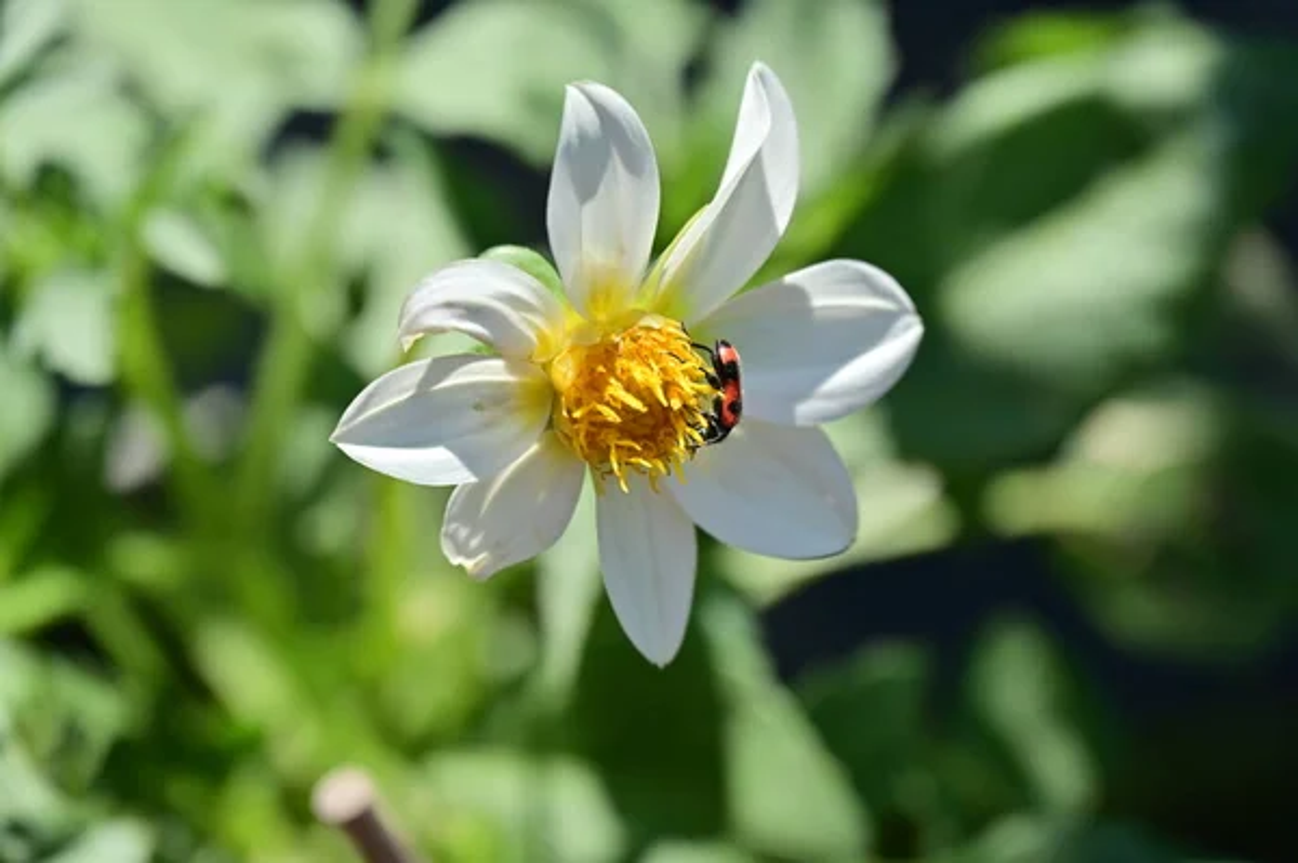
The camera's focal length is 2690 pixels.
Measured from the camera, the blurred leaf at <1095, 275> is 0.438 m away.
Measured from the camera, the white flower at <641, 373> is 0.339 m away.
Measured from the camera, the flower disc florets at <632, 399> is 0.336 m away.
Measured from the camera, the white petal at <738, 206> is 0.323 m away.
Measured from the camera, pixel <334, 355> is 0.452 m away.
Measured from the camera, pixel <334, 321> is 0.469 m away.
